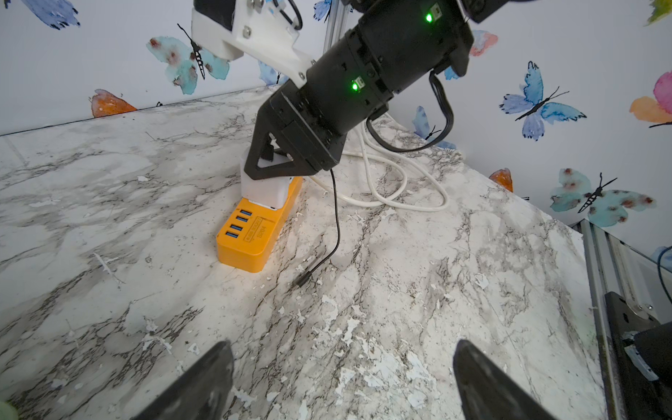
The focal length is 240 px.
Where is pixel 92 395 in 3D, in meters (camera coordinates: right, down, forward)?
(-0.170, 0.121, 0.170)

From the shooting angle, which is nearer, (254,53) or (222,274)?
(254,53)

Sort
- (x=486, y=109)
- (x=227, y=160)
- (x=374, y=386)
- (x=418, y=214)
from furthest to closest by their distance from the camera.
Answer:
(x=486, y=109) → (x=418, y=214) → (x=227, y=160) → (x=374, y=386)

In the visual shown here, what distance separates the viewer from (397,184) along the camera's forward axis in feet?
1.43

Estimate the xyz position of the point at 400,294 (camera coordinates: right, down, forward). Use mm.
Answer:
(77, 95, 288)

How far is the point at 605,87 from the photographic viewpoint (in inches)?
17.15

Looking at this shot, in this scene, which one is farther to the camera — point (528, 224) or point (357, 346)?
point (528, 224)

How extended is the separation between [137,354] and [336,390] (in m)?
0.16

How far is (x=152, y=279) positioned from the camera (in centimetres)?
22.9

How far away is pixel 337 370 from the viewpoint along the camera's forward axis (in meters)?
0.22

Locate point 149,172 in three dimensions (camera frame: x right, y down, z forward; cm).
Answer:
(-23.7, -4.5, 31.2)

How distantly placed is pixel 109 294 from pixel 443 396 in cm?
31.4

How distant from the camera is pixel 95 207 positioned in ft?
0.86

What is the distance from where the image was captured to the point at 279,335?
0.23m

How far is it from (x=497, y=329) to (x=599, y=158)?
17.62 inches

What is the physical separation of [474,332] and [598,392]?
0.15 m

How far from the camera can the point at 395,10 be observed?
0.14 meters

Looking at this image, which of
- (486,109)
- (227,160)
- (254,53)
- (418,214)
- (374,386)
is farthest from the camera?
(486,109)

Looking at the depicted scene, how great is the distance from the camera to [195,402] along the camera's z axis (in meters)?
0.07

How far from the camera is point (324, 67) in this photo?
0.537 ft

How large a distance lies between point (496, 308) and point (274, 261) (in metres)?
0.29

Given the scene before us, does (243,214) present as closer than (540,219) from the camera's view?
Yes

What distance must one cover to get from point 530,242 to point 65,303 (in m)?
0.61
